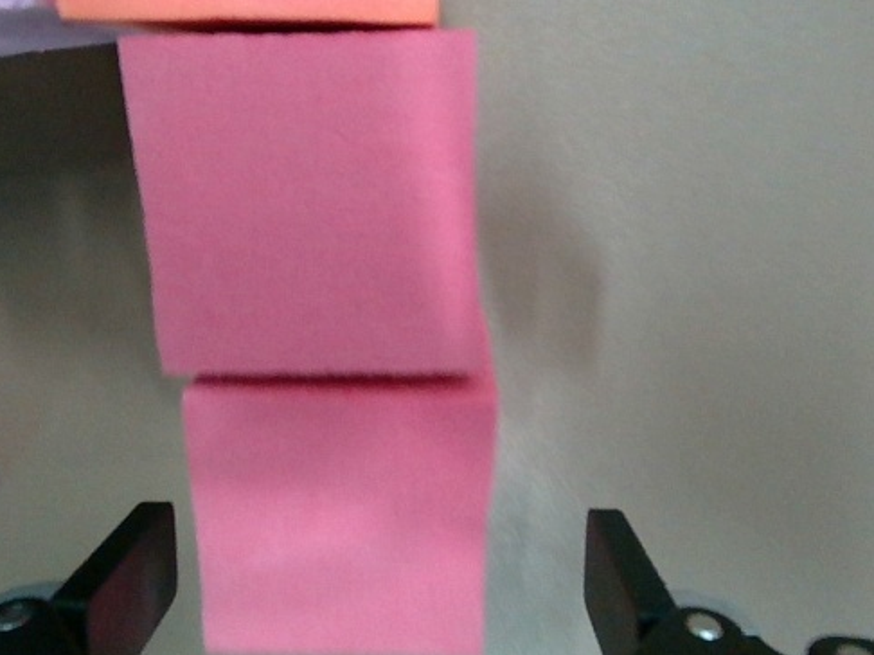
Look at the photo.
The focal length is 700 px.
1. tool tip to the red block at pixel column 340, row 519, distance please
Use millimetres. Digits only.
33
